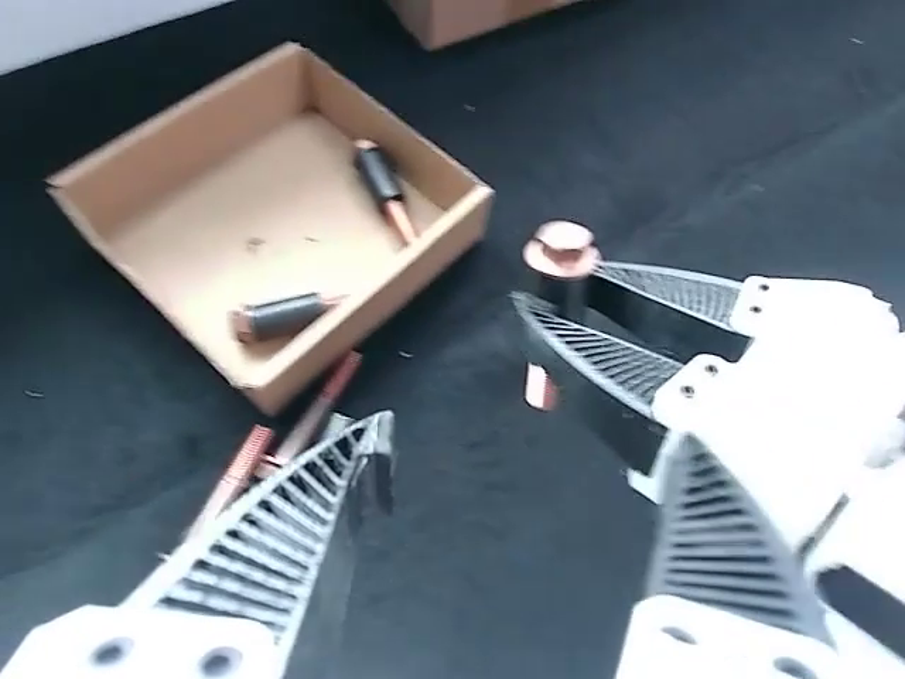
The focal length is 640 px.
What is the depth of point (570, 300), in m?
0.195
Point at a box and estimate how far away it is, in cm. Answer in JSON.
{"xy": [115, 212], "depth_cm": 33.3}
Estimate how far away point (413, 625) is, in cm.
26.2
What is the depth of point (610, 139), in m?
0.403
